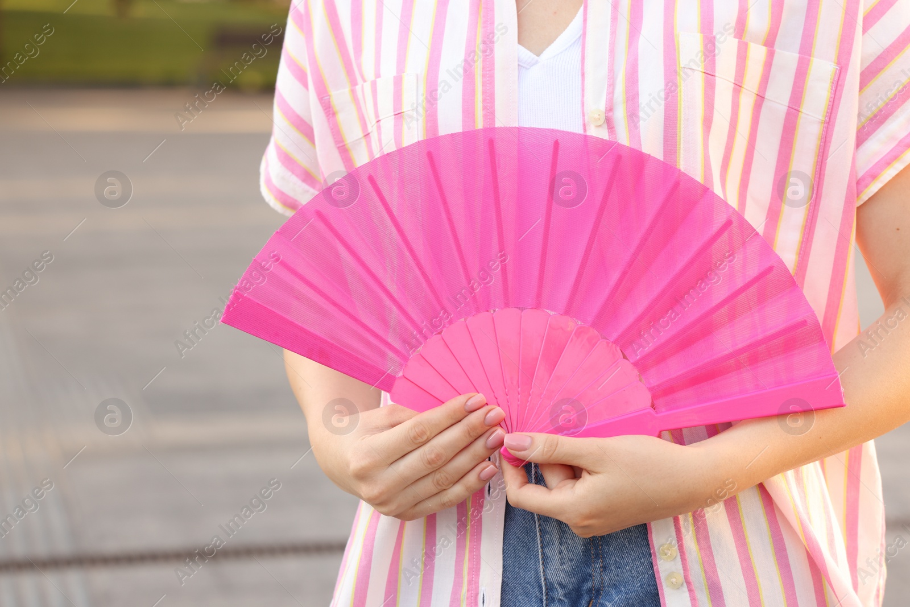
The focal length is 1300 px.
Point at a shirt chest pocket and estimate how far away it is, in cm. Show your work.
Pixel: (755, 121)
Edges: (712, 36), (798, 221)
Span in the image = sqrt((798 - 712)^2 + (221 - 36)^2) = 204 px
Physical span: about 14.4 cm
Distance from the camera = focal length * physical span / span in the image = 1300 * 14.4 / 204 = 91.8 cm
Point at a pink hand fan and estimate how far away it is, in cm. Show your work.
Pixel: (541, 287)
Edges: (263, 250), (823, 337)
Span in the image = sqrt((823 - 263)^2 + (337 - 250)^2) = 567 px
Physical span: about 40.6 cm
Distance from the camera = focal length * physical span / span in the image = 1300 * 40.6 / 567 = 93.1 cm
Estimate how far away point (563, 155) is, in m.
0.918
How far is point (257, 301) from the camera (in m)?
0.946
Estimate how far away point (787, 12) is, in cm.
90.5
